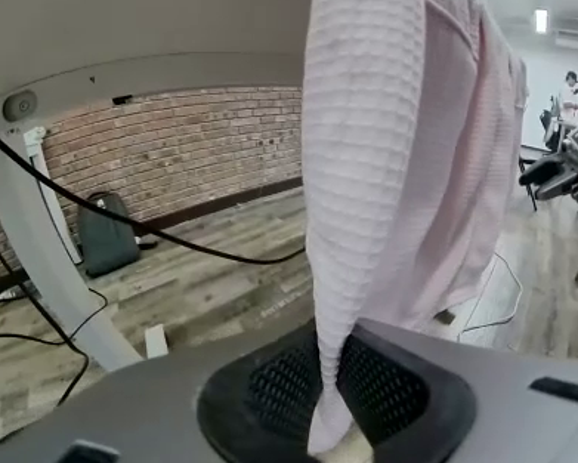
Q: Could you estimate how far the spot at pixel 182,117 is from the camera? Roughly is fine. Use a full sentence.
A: The distance from the camera to the spot at pixel 182,117 is 4ft.
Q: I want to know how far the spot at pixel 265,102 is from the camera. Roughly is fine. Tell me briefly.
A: The scene depth at the spot at pixel 265,102 is 5ft.
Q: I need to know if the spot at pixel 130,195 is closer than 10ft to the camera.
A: Yes
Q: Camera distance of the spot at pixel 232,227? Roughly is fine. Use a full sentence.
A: Relative to the camera, the spot at pixel 232,227 sits at a depth of 5ft.
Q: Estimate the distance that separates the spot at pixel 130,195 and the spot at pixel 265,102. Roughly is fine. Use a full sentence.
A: In the real scene, the spot at pixel 130,195 and the spot at pixel 265,102 are separated by 4ft, point to point.
